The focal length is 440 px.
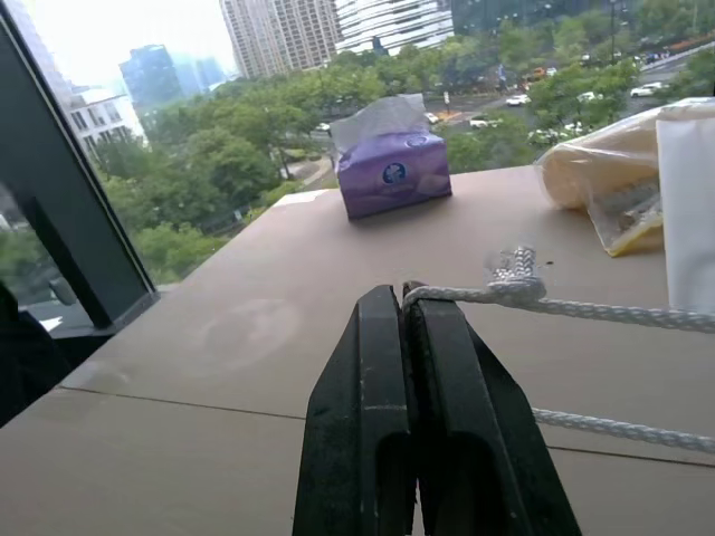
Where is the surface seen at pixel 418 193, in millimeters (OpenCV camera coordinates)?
(63, -80, 460)

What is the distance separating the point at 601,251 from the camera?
0.278 meters

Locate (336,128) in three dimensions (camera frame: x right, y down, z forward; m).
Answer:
(-0.025, -0.166, 0.518)

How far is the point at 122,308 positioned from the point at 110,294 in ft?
0.133

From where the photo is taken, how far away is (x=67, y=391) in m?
0.325

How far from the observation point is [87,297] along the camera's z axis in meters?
0.779

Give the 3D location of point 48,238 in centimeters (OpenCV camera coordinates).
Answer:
(-52.0, -5.4, 73.5)

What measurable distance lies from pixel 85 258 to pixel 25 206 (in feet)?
0.397

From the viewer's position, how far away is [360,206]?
1.527 ft

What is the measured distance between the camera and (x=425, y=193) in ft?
1.508

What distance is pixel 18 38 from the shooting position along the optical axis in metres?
0.731

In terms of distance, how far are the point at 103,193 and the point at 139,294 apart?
204 mm

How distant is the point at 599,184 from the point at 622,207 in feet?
0.100

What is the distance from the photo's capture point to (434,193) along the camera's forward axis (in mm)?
459

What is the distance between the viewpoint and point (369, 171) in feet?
1.478

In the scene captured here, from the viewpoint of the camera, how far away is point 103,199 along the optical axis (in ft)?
2.714

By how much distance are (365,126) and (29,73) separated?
62.5 centimetres
